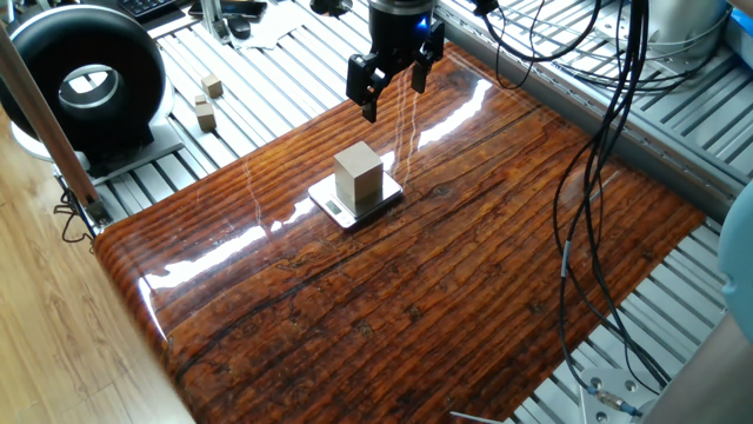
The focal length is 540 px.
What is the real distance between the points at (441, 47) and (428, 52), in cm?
2.1
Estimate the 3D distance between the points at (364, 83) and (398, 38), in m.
0.07
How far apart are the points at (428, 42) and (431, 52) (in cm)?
1.3
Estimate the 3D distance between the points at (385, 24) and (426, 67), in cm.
12.3
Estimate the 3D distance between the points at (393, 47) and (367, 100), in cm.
7.4
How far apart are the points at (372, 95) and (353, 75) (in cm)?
3.9
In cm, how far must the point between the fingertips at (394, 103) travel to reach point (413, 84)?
4.4
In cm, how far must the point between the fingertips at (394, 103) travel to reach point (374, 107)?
5.3
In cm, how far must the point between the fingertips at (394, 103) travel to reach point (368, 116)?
5.4
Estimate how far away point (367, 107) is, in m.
0.70
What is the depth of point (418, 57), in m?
0.68
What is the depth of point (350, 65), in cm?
64.8
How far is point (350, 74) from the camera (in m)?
0.66
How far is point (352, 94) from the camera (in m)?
0.67
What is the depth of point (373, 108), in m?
0.70
